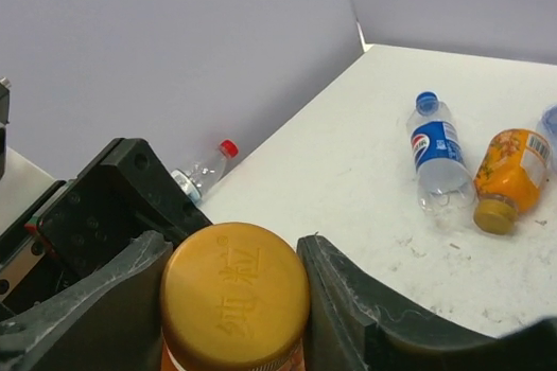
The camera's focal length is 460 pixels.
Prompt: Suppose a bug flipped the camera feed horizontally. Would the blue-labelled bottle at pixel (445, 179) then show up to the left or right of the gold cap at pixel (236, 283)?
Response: left

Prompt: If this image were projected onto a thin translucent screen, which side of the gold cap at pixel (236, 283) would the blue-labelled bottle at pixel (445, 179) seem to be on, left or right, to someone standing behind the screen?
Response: left

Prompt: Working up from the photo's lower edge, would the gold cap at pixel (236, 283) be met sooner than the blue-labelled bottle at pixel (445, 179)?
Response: yes

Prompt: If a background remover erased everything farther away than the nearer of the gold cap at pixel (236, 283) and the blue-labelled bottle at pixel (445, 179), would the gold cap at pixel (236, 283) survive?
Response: yes

